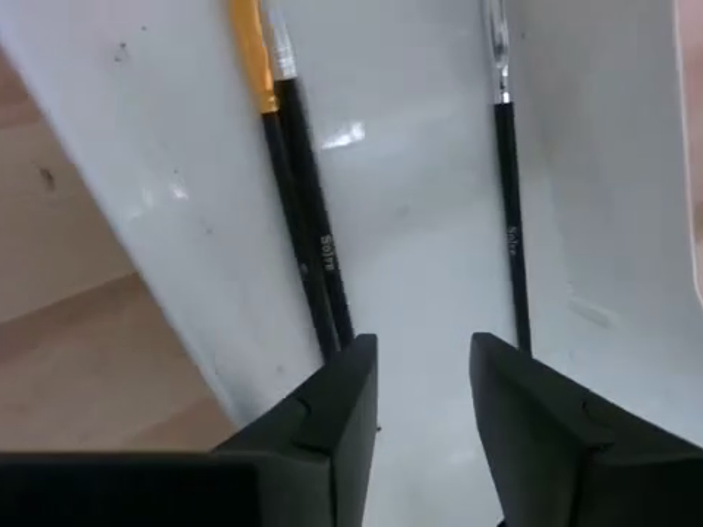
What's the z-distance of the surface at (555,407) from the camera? About 6.8 cm.
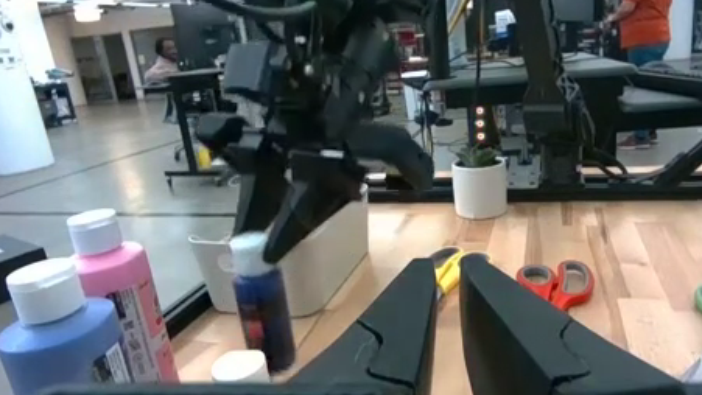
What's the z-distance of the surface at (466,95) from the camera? About 109.0 cm.
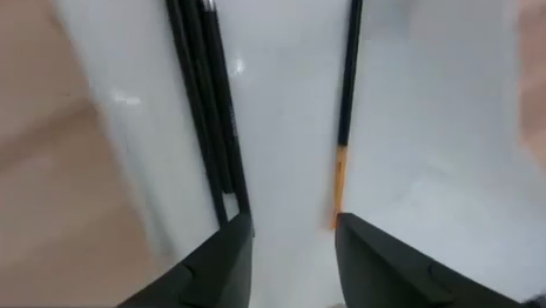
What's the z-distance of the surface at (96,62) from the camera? About 14.9 cm.
